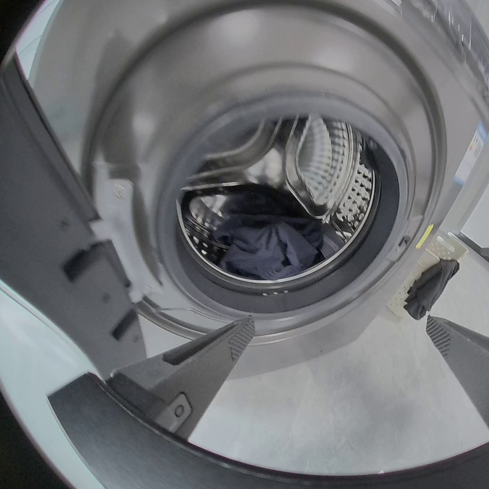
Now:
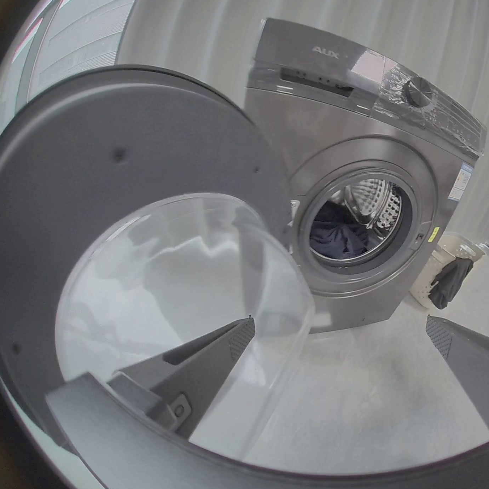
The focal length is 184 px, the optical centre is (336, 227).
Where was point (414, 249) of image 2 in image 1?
[393, 260]
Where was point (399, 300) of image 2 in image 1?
[371, 318]
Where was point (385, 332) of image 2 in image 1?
[352, 358]
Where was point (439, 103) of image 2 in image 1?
[455, 2]
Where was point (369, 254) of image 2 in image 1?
[326, 267]
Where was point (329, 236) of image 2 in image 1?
[259, 241]
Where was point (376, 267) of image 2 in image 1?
[333, 294]
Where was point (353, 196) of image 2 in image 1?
[300, 175]
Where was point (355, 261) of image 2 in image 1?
[303, 281]
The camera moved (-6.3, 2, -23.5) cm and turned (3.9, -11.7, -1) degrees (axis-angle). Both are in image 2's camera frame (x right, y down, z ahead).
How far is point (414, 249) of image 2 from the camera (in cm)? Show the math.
Same point in image 1: (393, 260)
Lens distortion: small
With the camera's turn undone = (393, 260) rotated by (-3.9, 11.7, 1) degrees = (438, 278)
Disparity in y = 278 − 249 = 29 px
Pixels from centre = 278 − 227 = 51 px
Depth = (focal length × move down − pixels from centre × move ahead) ÷ disparity = (184 × 2 − 51 × (-23.5)) ÷ 29 = (368 − (-1198.5)) ÷ 29 = 1566.5 ÷ 29 = 54.0 cm
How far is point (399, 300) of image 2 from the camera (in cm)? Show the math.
Same point in image 1: (371, 318)
Lens distortion: too large to triangulate
Depth by eye ≈ 69.0 cm
